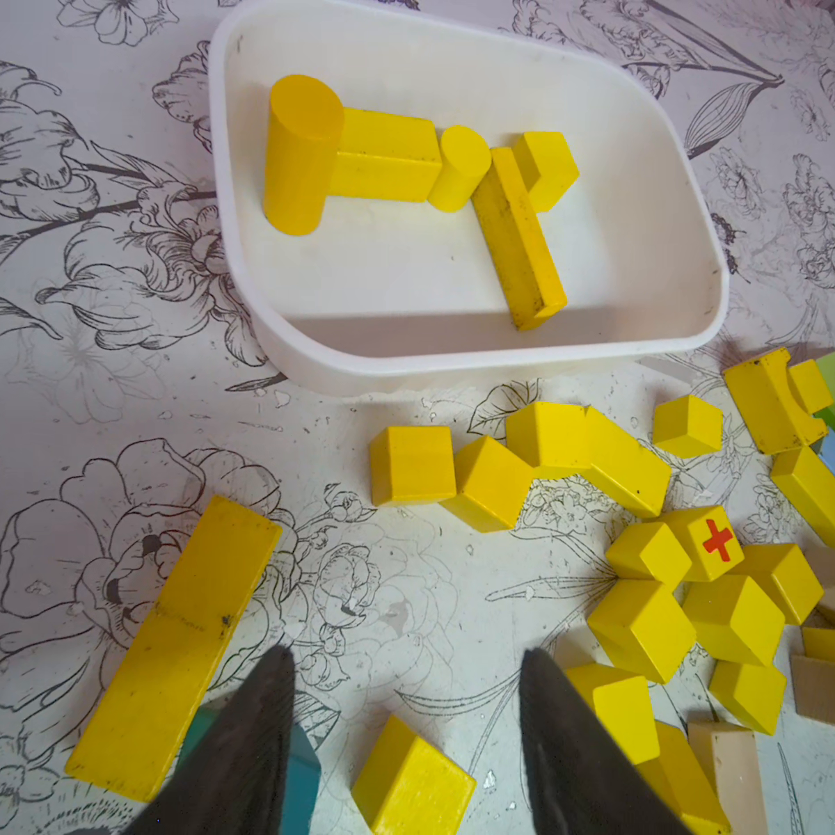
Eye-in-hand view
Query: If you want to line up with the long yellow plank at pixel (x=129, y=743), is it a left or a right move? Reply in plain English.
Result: To grasp the long yellow plank at pixel (x=129, y=743), the jaws have to slide left.
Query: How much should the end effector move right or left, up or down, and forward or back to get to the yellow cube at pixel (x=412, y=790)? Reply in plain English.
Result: Relative to the jaws and in their own frame, the yellow cube at pixel (x=412, y=790) is 1 mm to the right, 97 mm down and 28 mm forward.
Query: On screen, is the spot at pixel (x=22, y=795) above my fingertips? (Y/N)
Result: N.
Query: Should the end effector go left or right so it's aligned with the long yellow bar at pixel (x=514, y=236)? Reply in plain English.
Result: The long yellow bar at pixel (x=514, y=236) lies to the gripper's right.
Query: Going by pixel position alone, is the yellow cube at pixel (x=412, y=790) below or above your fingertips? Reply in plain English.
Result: In the photo, the yellow cube at pixel (x=412, y=790) is below the fingertips.
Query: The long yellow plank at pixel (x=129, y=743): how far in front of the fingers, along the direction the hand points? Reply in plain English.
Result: Moving straight along its axis, the tool tip reaches the level of the long yellow plank at pixel (x=129, y=743) after 28 mm.
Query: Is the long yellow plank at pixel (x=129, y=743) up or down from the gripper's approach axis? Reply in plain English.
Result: For pointing at the long yellow plank at pixel (x=129, y=743), the required vertical shift in the gripper frame is down.
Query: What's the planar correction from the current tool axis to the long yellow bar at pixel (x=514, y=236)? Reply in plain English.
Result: The in-plane displacement from the gripper axis to the long yellow bar at pixel (x=514, y=236) amounts to 56 mm to the right and 52 mm up.
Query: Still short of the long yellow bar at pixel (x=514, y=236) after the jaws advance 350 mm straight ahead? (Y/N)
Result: N
